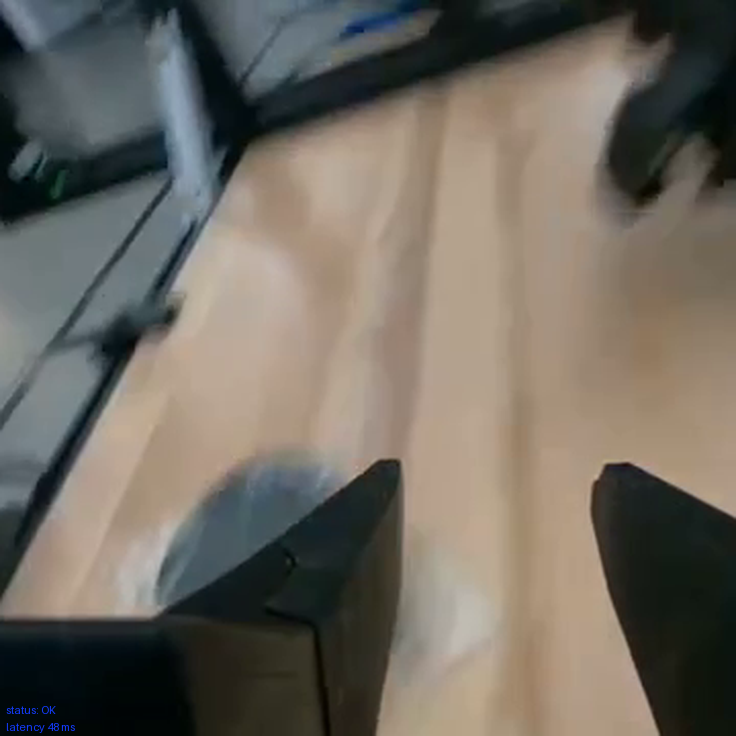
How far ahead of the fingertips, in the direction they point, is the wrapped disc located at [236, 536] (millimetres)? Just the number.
128
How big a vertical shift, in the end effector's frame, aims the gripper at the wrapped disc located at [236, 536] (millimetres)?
97 down
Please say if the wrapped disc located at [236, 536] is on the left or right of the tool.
left
